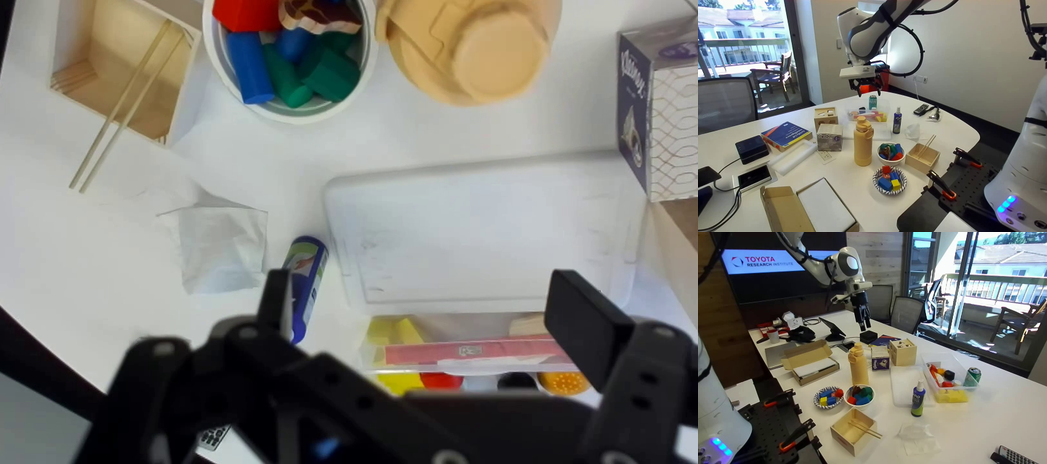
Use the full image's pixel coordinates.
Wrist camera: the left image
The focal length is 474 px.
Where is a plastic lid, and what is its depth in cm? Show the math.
Position in the image: (480, 239)
Edge pixels: (337, 248), (641, 226)
Size in pixels = √((641 − 337)² + (248 − 226)²) = 305 px
Real size ≈ 32.5 cm
Depth = focal length × real size / size in pixels = 474 × 32.5 / 305 = 50.5 cm
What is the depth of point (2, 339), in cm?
223.4
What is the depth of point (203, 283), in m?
0.58
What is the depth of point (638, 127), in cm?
37.1
